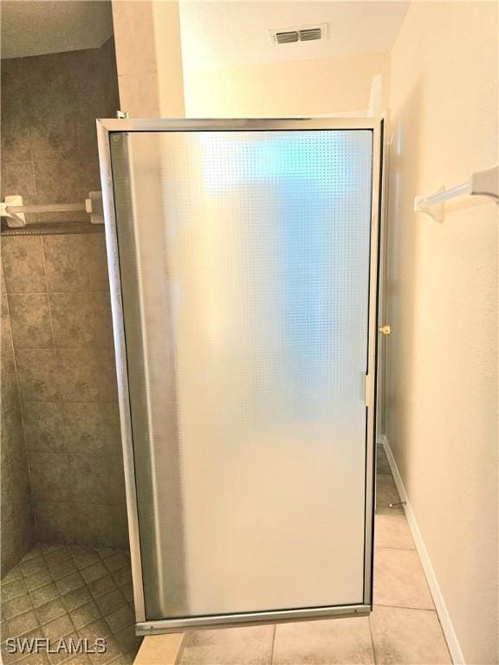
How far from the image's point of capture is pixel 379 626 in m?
1.58

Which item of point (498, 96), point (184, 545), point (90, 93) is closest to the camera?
point (498, 96)

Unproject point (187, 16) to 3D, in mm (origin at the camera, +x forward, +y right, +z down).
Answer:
(1994, -301, -1537)

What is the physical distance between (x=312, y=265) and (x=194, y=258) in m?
0.37

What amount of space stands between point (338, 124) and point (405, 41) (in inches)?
54.6

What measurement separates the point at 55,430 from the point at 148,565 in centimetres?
107

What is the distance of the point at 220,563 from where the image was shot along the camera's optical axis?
1.44 metres

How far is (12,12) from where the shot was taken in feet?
5.19

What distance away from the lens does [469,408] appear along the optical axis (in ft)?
4.25

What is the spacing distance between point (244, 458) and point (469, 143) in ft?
4.09

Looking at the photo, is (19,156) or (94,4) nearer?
(94,4)

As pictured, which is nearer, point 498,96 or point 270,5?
point 498,96

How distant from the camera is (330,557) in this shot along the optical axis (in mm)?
1455

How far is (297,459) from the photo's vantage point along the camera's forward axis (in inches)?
55.0

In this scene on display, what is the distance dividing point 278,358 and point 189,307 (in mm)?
331

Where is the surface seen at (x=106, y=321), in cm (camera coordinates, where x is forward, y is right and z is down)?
(206, -72, -5)

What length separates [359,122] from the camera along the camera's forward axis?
1.22 m

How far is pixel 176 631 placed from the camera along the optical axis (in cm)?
145

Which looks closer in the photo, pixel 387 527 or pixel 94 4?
pixel 94 4

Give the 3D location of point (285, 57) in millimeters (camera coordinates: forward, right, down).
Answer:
(2514, 221, -1687)

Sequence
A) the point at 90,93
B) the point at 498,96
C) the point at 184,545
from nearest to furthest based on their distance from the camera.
the point at 498,96 < the point at 184,545 < the point at 90,93

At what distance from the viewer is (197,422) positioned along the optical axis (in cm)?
136

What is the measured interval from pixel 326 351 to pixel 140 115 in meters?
1.02
